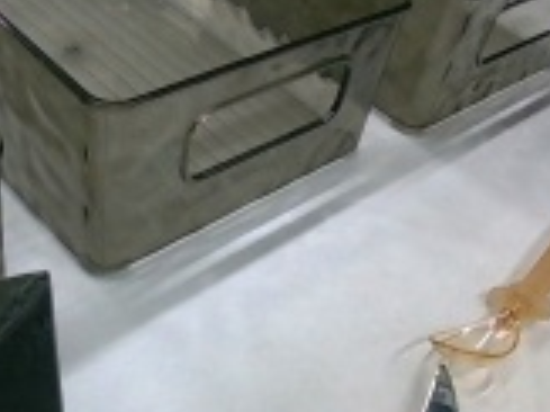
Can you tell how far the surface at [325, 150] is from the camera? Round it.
Estimated at 33 cm.
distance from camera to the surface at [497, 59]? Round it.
Around 38 cm.
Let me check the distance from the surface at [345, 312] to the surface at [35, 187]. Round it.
~12 cm
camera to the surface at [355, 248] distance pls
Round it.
The surface at [355, 248] sits about 30 cm away.
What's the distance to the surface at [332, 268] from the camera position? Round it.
29 cm or so.
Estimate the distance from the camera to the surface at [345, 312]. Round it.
It's about 28 cm away.
